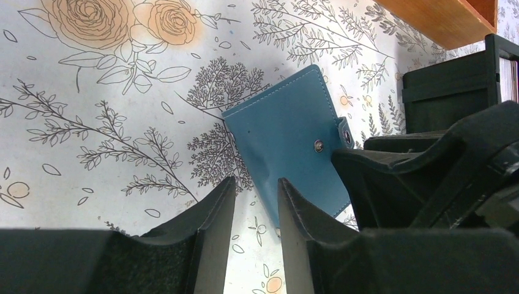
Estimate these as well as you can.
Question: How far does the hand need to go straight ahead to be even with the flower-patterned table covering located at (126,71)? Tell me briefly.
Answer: I'd say 4.0 centimetres.

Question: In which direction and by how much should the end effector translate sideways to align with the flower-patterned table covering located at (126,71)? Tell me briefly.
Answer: Just about 6.9 centimetres to the left.

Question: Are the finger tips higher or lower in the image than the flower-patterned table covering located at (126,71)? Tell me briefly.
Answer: The finger tips are lower in the image.

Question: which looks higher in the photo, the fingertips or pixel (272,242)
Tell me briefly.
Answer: In the photo, the fingertips appear higher than pixel (272,242).

